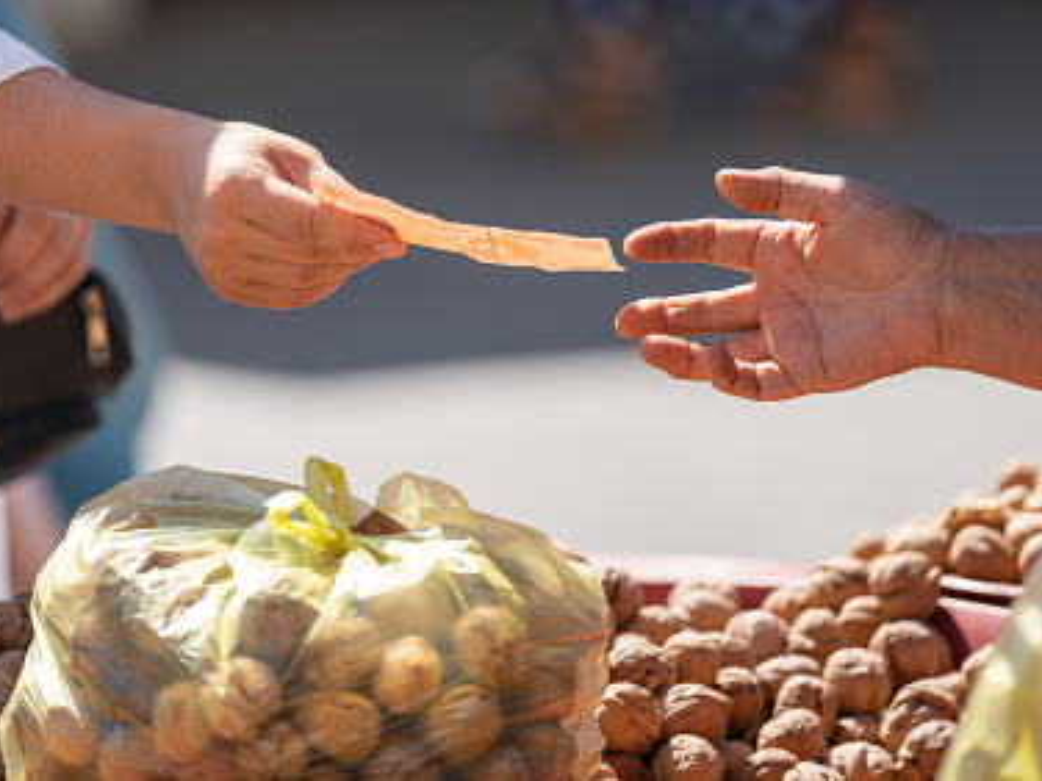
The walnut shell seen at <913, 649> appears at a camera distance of 1.36 meters.
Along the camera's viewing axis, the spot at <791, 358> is 1.36 meters out.
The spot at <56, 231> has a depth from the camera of 1.67 meters.
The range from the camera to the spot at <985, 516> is 1.48 meters.
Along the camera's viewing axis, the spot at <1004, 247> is 1.30 meters out.
